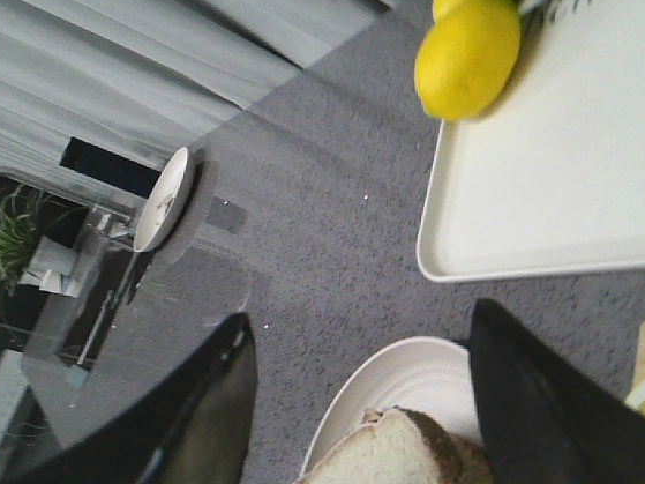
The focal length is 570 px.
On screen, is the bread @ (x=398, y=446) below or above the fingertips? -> below
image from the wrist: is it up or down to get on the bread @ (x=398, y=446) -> down
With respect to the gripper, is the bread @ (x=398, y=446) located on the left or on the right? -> right
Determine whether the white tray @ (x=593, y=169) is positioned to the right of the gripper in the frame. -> yes
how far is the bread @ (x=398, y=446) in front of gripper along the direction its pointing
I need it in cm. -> 9.8 centimeters
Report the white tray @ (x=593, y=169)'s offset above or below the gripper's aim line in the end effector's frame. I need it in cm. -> 2.3 centimeters down
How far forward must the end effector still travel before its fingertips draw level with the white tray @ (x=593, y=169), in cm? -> 18.9 centimeters
